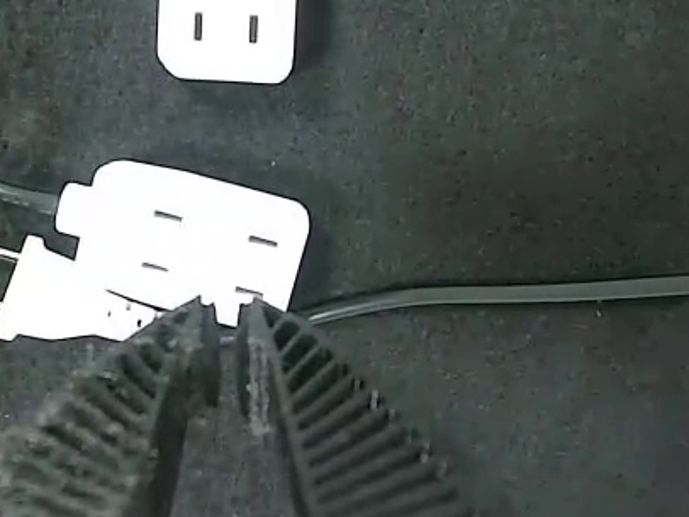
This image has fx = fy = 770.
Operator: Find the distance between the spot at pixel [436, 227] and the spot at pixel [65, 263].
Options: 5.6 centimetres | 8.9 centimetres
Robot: 8.9 centimetres
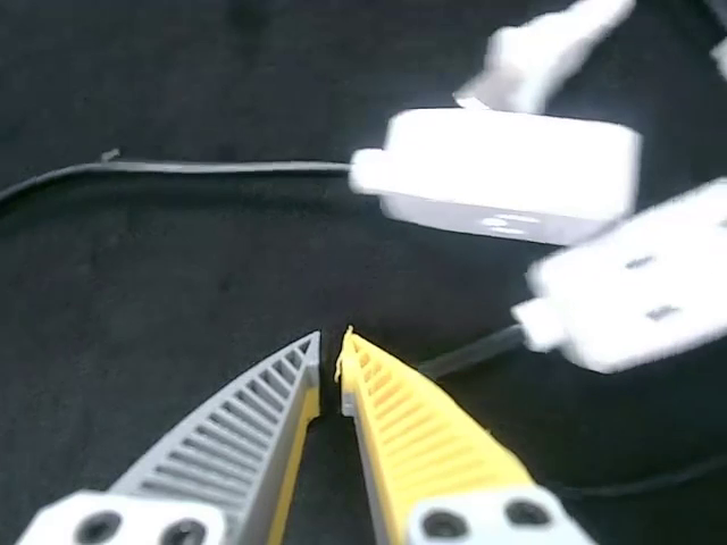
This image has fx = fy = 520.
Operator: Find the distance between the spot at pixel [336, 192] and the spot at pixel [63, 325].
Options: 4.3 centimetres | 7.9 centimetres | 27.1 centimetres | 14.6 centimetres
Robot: 7.9 centimetres
